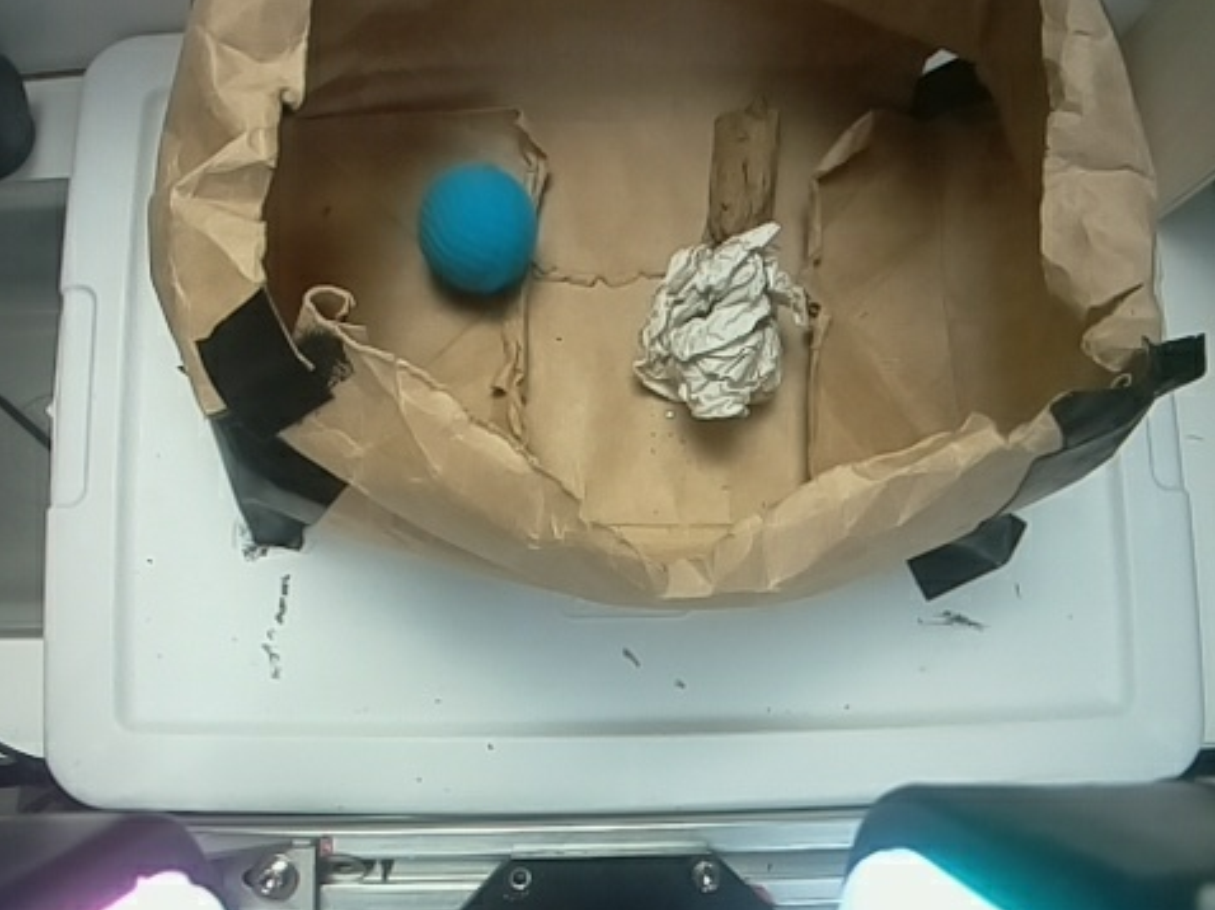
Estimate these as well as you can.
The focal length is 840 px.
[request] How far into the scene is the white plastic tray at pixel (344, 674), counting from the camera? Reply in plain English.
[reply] The white plastic tray at pixel (344, 674) lies at roughly 0.291 m from the camera.
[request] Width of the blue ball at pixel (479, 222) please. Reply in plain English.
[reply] The blue ball at pixel (479, 222) is roughly 0.040 m across.
